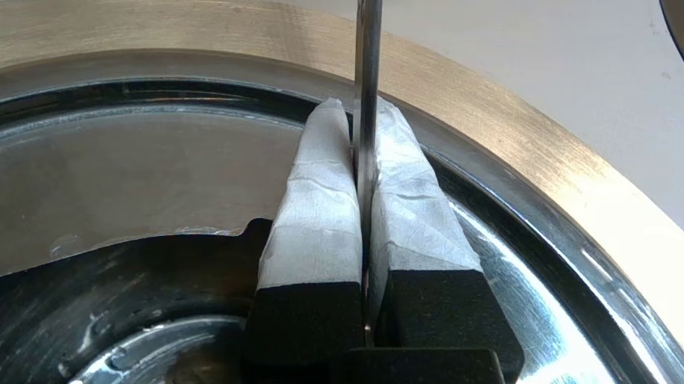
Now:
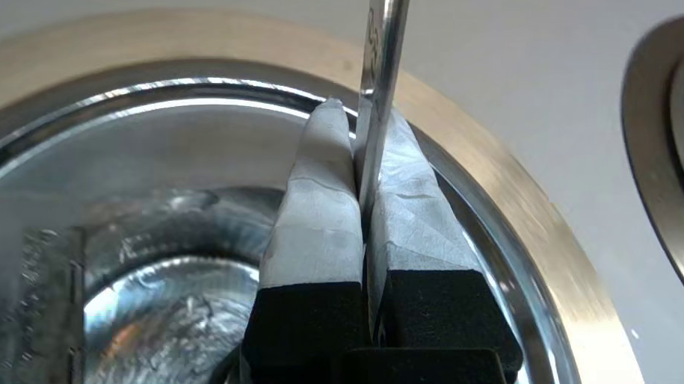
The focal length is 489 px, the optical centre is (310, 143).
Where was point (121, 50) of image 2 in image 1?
out of view
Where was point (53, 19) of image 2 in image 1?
out of view
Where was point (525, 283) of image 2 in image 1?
[604, 298]
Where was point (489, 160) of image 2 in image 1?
[505, 120]
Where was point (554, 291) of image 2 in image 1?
[652, 301]
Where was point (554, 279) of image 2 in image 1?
[646, 281]
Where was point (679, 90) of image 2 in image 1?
out of view
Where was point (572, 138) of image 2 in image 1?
[613, 68]
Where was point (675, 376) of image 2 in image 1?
out of view
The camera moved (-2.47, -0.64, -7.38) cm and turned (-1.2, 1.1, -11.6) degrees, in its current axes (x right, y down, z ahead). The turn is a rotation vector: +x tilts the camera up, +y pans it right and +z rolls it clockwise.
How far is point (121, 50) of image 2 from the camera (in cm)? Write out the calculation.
In image 1: out of view, so can't triangulate
Depth ~ 20.3 cm
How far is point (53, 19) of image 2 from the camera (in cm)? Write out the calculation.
In image 1: out of view, so can't triangulate
Depth ~ 21.0 cm
